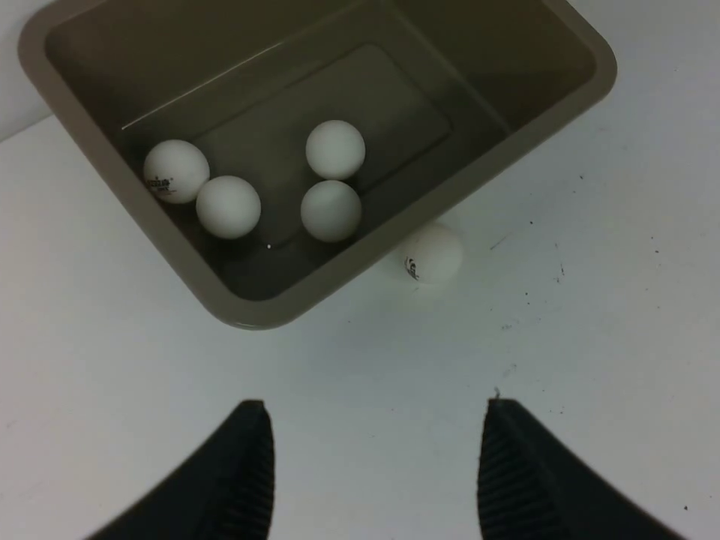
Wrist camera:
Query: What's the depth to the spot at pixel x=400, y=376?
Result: 42.8 cm
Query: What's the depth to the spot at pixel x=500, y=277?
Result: 46.8 cm
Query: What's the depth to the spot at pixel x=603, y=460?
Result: 42.7 cm
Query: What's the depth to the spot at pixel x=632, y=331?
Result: 46.8 cm
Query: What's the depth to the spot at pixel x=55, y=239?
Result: 42.6 cm
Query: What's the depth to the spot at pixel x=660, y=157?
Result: 53.4 cm
